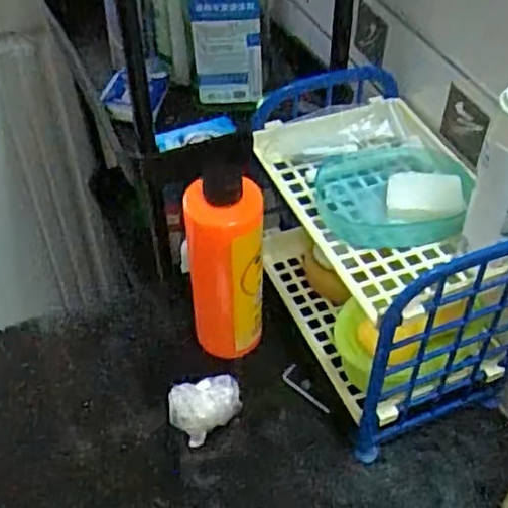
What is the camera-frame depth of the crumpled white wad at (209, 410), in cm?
54.8
